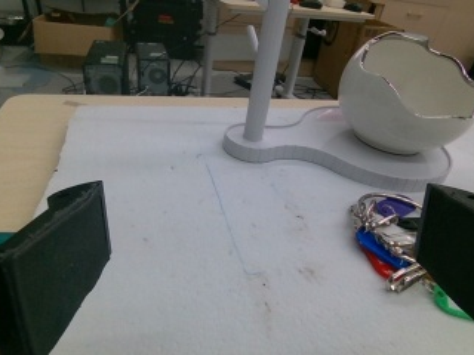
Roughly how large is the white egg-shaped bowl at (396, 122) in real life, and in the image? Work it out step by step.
Real size ≈ 12.6 cm
Opposite edges: (349, 59), (460, 134)
Size in pixels = sqrt((460 - 349)^2 + (134 - 59)^2) = 134 px
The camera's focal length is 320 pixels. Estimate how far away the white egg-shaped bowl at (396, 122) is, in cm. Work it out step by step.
Depth = focal length * real size / size in pixels = 320 * 12.6 / 134 = 30.1 cm
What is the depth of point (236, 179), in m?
0.290
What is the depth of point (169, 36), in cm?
250.5
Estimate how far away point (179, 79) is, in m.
2.236
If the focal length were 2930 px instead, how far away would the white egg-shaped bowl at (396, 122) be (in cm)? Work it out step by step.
Depth = focal length * real size / size in pixels = 2930 * 12.6 / 134 = 275.5 cm
